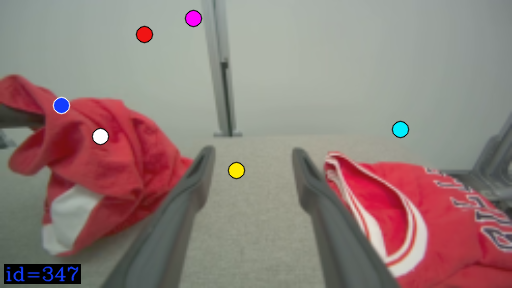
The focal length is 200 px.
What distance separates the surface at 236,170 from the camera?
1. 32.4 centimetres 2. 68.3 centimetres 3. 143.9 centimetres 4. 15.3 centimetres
1.
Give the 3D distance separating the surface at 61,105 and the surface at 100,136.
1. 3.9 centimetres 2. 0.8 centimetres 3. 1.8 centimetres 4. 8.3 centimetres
1.
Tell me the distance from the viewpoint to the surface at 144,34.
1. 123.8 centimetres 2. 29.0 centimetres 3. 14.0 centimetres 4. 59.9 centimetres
4.
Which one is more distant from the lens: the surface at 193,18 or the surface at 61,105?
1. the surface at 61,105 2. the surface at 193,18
2.
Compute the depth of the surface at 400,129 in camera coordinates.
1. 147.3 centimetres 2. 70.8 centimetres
2.
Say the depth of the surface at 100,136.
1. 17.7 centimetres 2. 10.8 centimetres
1.
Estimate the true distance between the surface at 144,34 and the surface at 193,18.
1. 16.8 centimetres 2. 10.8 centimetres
1.
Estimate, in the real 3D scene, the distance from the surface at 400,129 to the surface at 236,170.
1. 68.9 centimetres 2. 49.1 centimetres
1.
